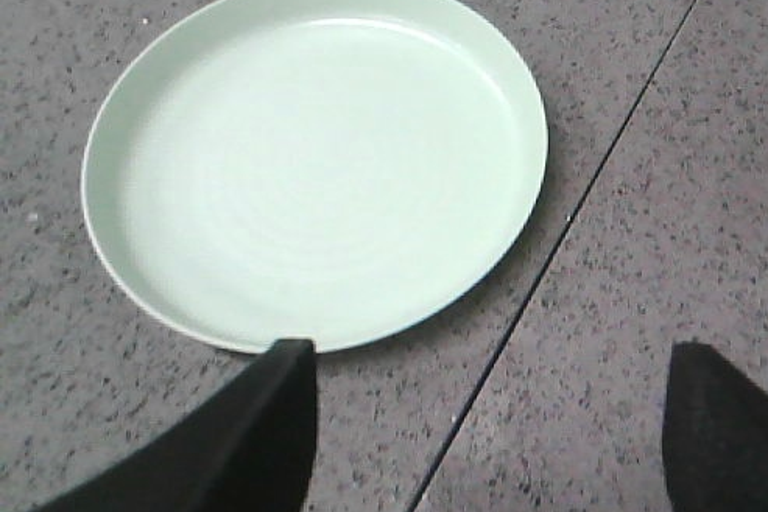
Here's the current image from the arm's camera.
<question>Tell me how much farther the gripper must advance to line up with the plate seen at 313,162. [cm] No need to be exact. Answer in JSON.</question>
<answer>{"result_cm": 21}</answer>
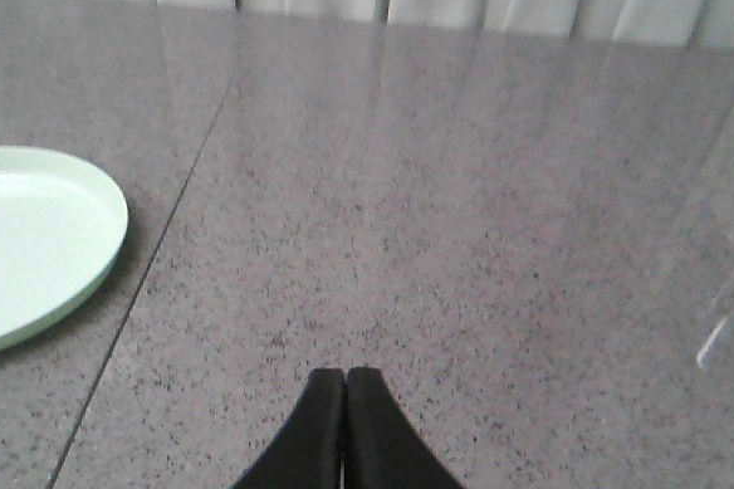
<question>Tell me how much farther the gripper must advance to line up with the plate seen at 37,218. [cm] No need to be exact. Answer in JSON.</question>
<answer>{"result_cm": 28}</answer>
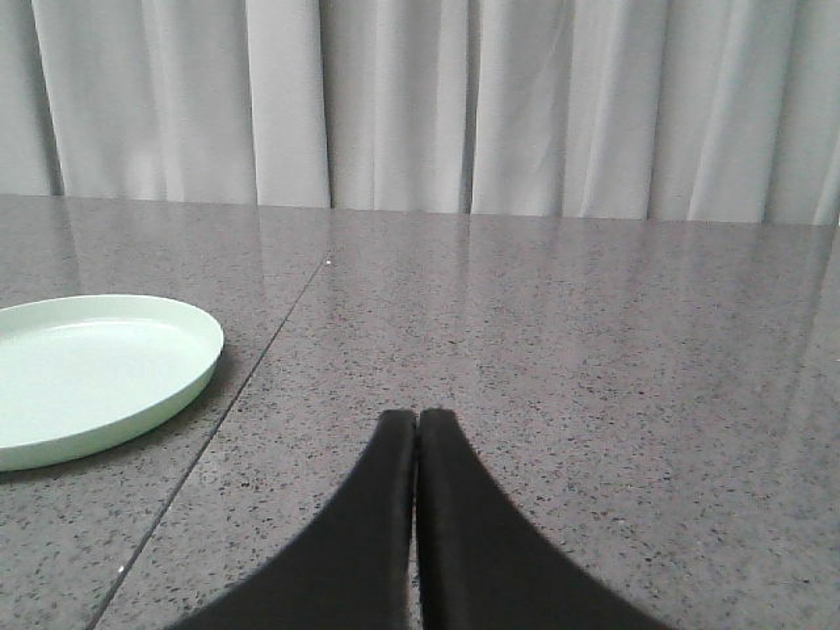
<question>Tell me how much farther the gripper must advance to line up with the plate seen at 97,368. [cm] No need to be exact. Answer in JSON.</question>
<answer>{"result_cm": 26}</answer>
